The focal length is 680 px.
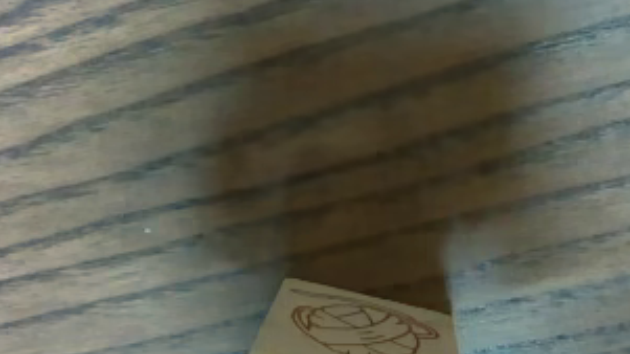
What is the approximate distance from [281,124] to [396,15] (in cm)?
2.6

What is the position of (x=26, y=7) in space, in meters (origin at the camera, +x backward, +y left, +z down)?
(-0.117, 0.048, -0.028)

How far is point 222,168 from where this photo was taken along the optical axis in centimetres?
11.8

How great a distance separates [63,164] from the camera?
122 mm

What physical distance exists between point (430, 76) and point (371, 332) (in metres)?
0.042

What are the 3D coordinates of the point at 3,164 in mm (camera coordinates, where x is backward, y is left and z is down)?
(-124, 54, -2)

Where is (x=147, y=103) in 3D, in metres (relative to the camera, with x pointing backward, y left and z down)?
(-0.117, 0.028, -0.012)

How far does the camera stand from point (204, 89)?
115mm

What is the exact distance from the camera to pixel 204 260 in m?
0.123

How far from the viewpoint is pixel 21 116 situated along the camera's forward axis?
12.1 cm

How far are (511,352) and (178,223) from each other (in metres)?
0.063

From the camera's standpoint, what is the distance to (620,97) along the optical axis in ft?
0.345

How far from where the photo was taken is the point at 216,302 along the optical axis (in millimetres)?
124

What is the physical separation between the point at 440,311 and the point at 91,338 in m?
0.065

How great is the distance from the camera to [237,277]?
4.81 inches

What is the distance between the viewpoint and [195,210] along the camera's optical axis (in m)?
0.120

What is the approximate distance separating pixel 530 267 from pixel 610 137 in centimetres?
2.6
